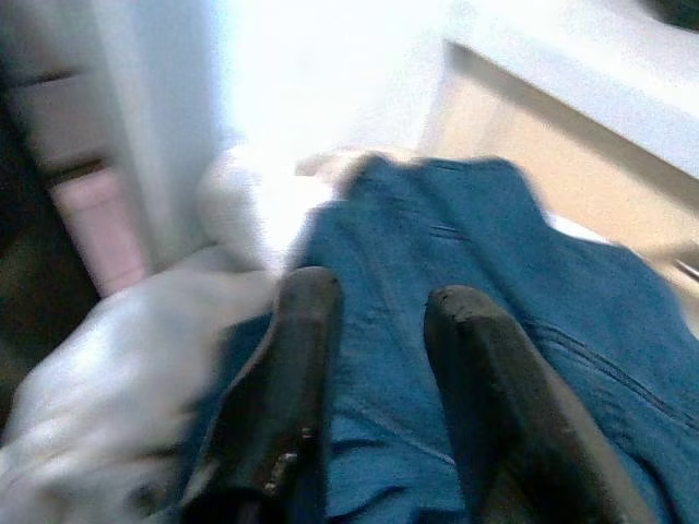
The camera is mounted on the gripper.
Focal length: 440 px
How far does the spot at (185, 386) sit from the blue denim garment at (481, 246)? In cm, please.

16.1

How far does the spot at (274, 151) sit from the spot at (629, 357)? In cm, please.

24.1

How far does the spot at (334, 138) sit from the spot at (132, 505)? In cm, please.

26.8

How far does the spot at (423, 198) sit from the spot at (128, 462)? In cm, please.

18.4

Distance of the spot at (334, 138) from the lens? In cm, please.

34.2

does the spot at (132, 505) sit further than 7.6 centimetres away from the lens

yes

